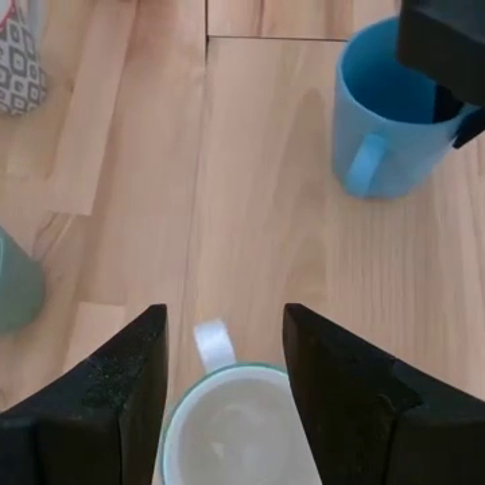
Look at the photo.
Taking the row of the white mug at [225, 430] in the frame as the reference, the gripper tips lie above it.
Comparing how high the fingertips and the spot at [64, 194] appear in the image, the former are lower.
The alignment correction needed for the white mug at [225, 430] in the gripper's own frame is 0.7 centimetres to the right and 10.0 centimetres down.
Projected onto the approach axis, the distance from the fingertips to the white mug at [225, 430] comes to 6.7 centimetres.
